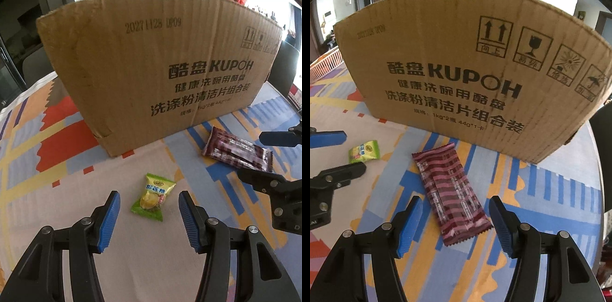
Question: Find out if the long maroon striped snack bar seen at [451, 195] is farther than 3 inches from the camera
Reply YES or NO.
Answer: YES.

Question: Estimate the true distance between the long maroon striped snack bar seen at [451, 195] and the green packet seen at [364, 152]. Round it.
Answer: 4 inches.

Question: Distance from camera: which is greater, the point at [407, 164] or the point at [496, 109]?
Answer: The point at [407, 164].

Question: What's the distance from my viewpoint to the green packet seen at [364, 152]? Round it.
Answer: 5 inches.

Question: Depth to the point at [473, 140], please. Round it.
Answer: 6 inches.

